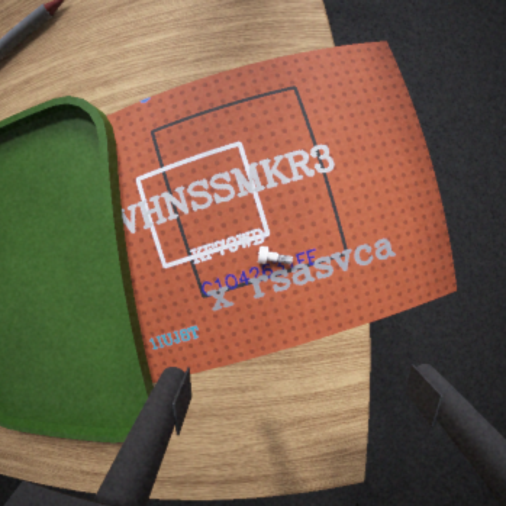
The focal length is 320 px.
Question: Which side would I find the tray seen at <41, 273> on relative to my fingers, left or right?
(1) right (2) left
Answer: 2

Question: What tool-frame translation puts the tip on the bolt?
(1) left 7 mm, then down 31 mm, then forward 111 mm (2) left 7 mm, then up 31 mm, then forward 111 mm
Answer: 2

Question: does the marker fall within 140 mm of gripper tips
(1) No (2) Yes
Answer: 1

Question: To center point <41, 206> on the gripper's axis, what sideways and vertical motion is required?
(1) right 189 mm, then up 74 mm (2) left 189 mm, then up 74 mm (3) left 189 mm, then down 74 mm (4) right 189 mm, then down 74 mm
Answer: 2

